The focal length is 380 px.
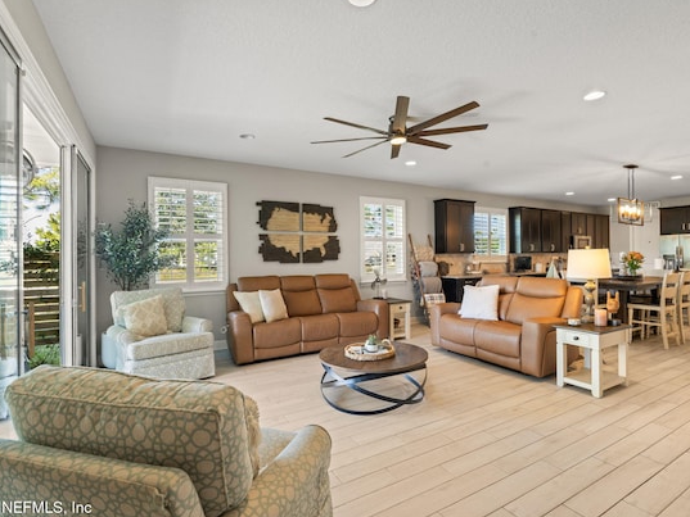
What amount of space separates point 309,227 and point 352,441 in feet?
12.5

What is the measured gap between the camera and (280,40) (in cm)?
236

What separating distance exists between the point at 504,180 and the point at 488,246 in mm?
1897

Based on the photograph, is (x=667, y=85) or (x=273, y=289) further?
(x=273, y=289)

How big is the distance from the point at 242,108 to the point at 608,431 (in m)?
3.91

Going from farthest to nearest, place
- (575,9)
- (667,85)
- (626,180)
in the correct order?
(626,180)
(667,85)
(575,9)

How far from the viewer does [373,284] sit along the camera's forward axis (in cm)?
640

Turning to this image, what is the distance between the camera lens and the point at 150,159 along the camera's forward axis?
488cm

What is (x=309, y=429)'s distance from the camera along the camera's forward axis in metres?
1.53

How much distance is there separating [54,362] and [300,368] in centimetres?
231

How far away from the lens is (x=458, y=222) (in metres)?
7.19

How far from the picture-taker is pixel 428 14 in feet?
6.76

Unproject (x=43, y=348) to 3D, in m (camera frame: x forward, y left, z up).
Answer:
(3.65, 2.82, -0.84)

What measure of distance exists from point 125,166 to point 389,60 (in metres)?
3.72

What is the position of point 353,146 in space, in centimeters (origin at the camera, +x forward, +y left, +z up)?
(460, -12, 137)

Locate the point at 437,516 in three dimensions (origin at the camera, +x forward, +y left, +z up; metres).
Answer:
(1.81, -0.45, -1.25)

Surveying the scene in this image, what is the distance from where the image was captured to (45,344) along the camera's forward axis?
141 inches

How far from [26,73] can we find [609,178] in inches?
295

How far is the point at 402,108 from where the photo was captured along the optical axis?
9.11 ft

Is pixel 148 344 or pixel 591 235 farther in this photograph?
pixel 591 235

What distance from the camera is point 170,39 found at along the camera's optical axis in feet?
7.81

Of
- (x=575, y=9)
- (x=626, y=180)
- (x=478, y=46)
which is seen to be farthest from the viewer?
(x=626, y=180)

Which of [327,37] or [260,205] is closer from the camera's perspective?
[327,37]
